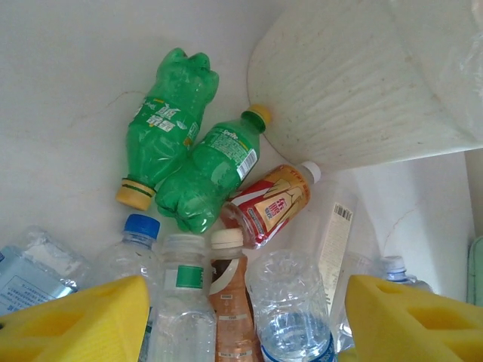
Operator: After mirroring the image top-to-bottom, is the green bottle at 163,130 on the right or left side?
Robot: left
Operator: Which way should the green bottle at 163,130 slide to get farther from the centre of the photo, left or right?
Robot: left
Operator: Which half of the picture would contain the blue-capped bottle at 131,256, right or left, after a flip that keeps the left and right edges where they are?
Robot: left
